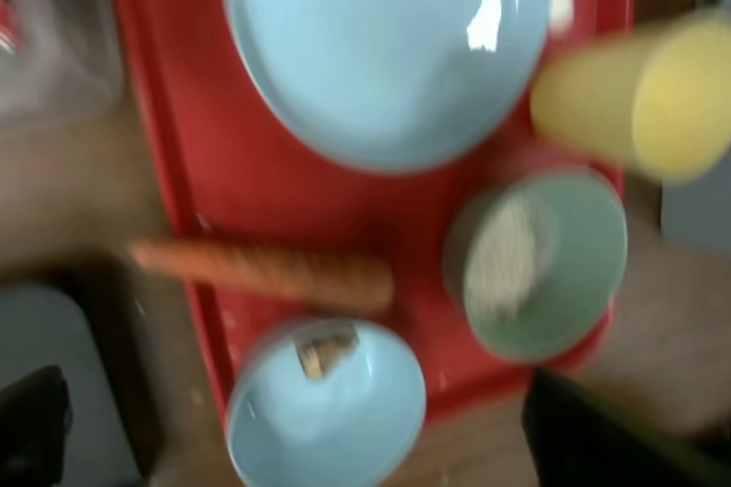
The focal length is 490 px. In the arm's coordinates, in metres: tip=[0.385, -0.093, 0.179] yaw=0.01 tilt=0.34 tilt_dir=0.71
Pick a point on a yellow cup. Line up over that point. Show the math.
Yellow cup: pixel (639, 100)
Going straight down, the gripper lands at: (212, 201)
Error right in the image ≈ 0.198 m
Error up in the image ≈ 0.058 m
Image right, in the arm's axes = (cos(yaw), sin(yaw)) = (cos(0.01), sin(0.01)) = (1.000, 0.010)
Image up, in the arm's axes = (-sin(yaw), cos(yaw)) = (-0.010, 1.000)
Move = error right × image right + error up × image up = 0.198 × (1.000, 0.010) + 0.058 × (-0.010, 1.000) = (0.197, 0.060) m
Target = tip + move = (0.385, -0.093) + (0.197, 0.060) = (0.582, -0.033) m
Distance to move = √(0.197² + 0.060²) = 0.206 m
Lined up before the move (within 0.02 m)? 0.206 ≥ 0.02, so no
